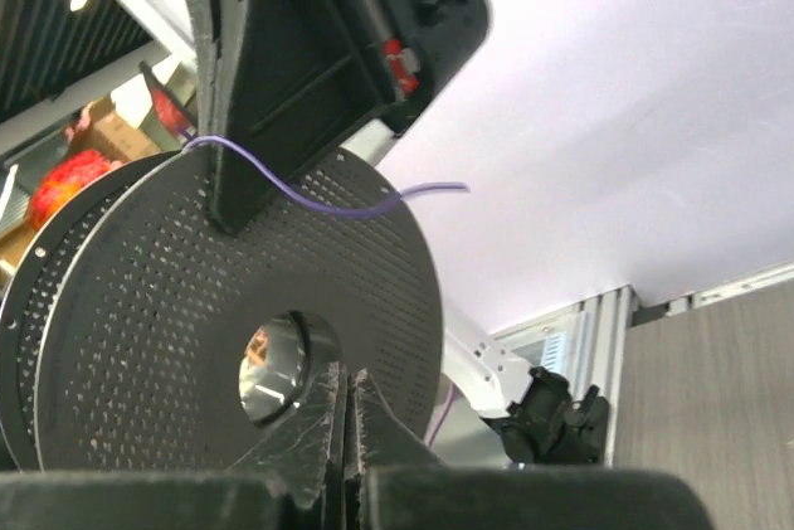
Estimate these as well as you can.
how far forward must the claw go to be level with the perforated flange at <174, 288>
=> 4.4 cm along the approach axis.
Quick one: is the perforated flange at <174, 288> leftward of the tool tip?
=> yes
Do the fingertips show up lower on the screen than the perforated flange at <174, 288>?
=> Yes.
